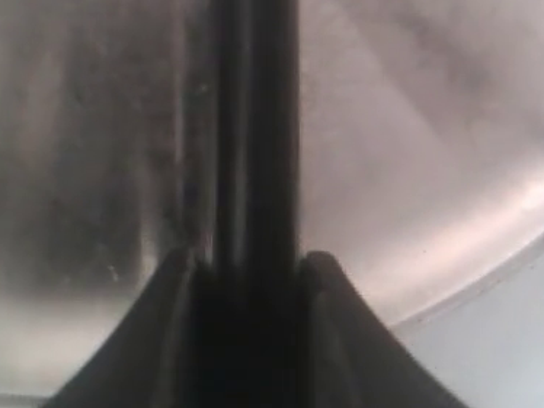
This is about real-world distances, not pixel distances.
Point (422, 324) lies at a distance from point (48, 122) of about 9 centimetres.
Point (463, 314) is at a depth of 15 centimetres.
Point (447, 321) appears at a camera distance of 15 centimetres.
The distance from point (463, 314) to point (442, 183) is 3 centimetres.
The distance from the camera to point (537, 217) is 15 centimetres.
In camera coordinates, point (442, 183) has a depth of 14 centimetres.
Looking through the camera, point (422, 324) is about 15 centimetres away.
